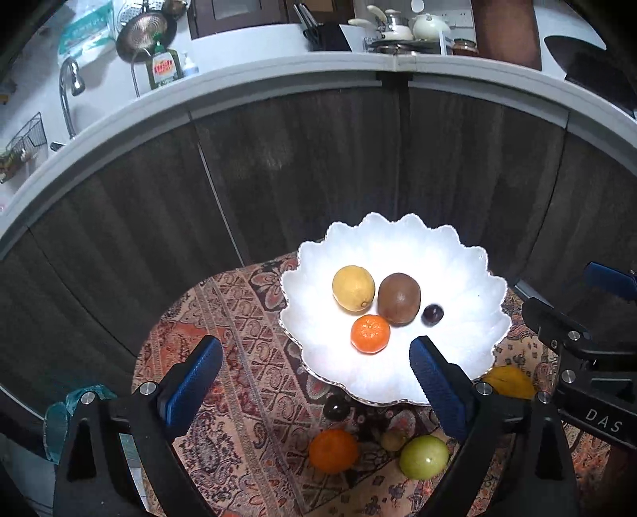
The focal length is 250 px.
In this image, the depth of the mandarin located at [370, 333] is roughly 25.9 cm.
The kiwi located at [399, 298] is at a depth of 27.5 cm.
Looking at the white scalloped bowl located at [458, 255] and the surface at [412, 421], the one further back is the white scalloped bowl located at [458, 255].
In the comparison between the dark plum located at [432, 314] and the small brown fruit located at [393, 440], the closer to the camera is the small brown fruit.
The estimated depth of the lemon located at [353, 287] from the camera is 29.3 cm.
